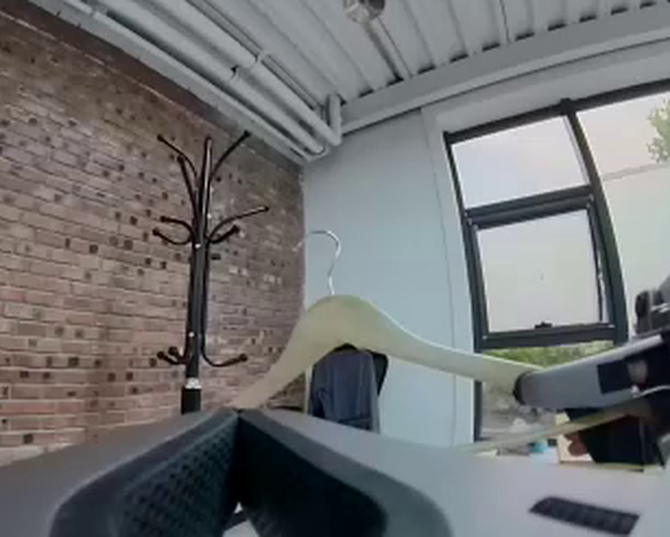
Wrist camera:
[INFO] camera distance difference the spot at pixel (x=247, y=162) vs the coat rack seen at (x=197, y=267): 133 cm
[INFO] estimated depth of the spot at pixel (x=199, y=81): 159 cm
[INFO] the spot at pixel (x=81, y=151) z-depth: 106 cm
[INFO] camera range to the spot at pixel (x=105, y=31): 113 cm
